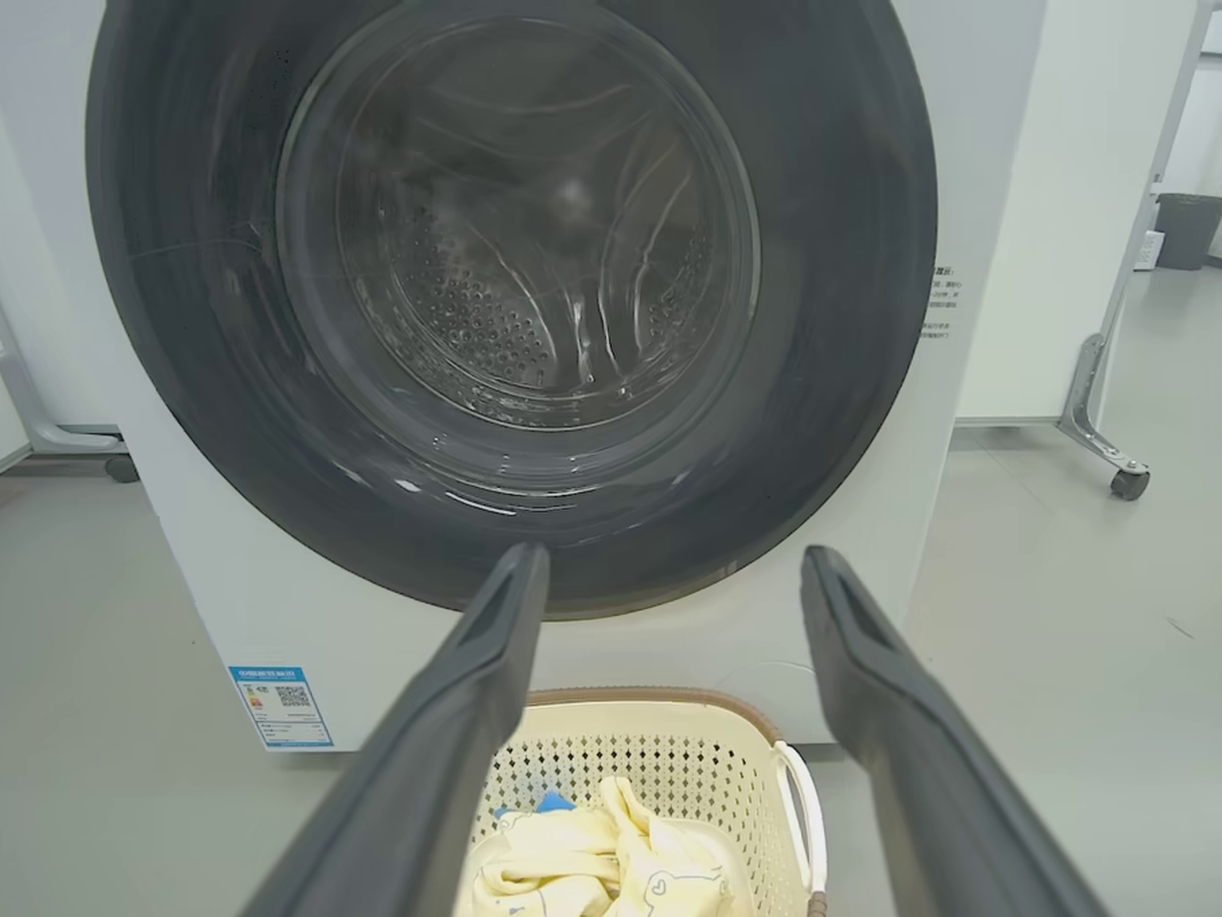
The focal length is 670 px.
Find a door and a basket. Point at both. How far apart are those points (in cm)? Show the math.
Door: pixel (846, 270), depth ≈ 37.7 cm
Basket: pixel (687, 718), depth ≈ 54.0 cm
Difference across the image ≈ 32.7 cm
Depth difference = 54.0 - 37.7 = 16.3 cm
Distance = √(difference across the image² + depth difference²) = √(32.7² + 16.3²) = 36.5 cm
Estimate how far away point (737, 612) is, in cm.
54.2
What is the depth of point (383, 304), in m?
0.446
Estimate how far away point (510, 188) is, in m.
0.425
